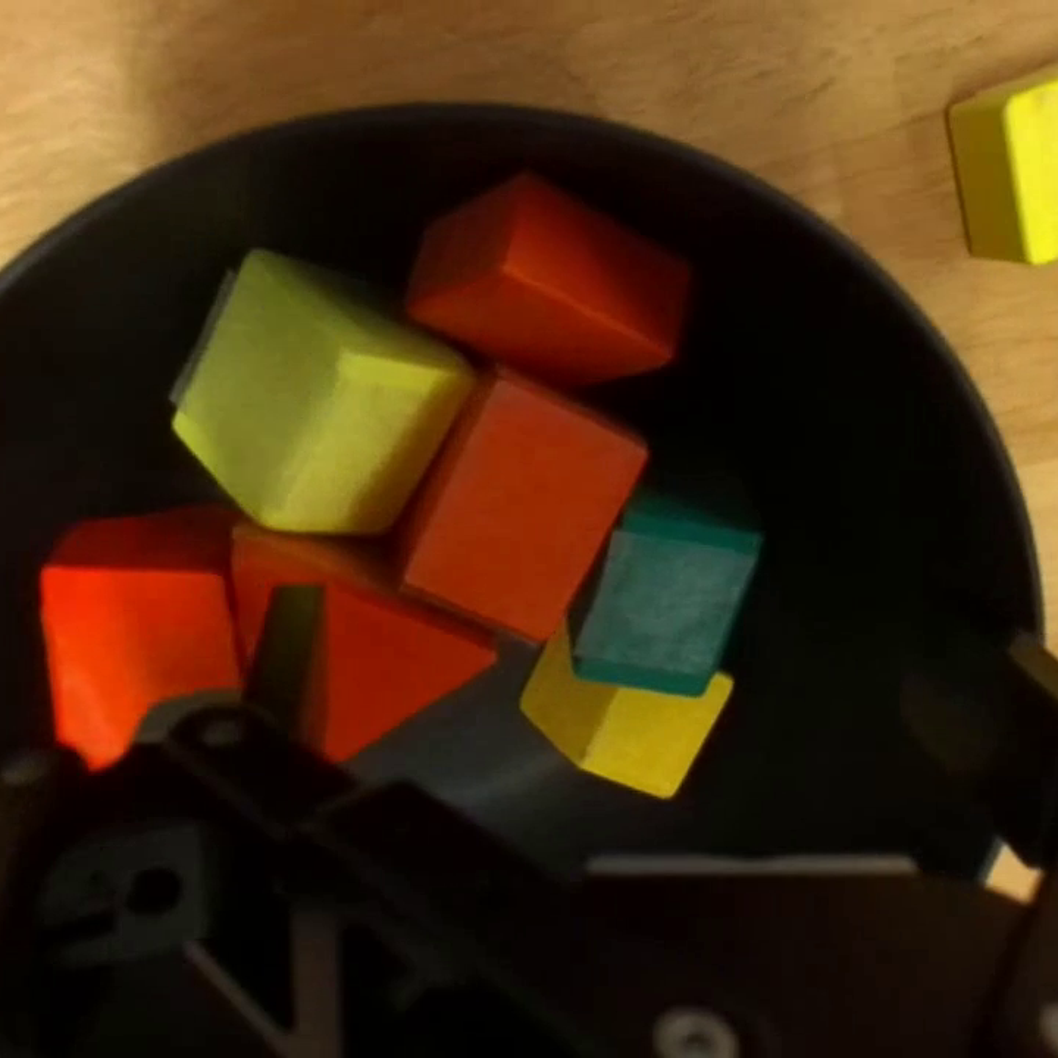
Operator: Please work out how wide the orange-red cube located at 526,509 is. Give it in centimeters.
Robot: It measures about 2.9 centimeters.
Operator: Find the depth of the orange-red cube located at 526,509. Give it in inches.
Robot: The depth is 6.5 inches.
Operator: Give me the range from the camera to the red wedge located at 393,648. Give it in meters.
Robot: The depth is 0.166 meters.
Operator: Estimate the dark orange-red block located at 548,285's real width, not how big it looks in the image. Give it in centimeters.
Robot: I'd say 2.6 centimeters.
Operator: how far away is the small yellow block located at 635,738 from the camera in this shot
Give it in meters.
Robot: Maybe 0.197 meters.
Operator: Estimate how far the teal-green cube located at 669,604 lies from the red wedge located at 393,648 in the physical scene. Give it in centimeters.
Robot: Somewhere around 4.6 centimeters.
